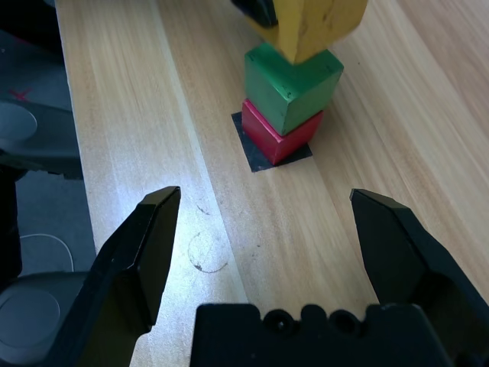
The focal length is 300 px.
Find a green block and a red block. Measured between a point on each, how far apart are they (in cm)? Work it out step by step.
Green block: at (287, 92), depth: about 15.5 cm
Red block: at (273, 145), depth: about 19.9 cm
Gap across the image: about 2.2 cm
Depth gap = 19.9 - 15.5 = 4.4 cm
Straight-line distance = sqrt(gap across the image^2 + depth gap^2) = sqrt(2.2^2 + 4.4^2) = 4.9 cm
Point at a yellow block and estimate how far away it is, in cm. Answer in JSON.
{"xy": [311, 24], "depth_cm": 11.3}
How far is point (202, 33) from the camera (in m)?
0.270
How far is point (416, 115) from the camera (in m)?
0.238
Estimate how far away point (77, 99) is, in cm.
24.6
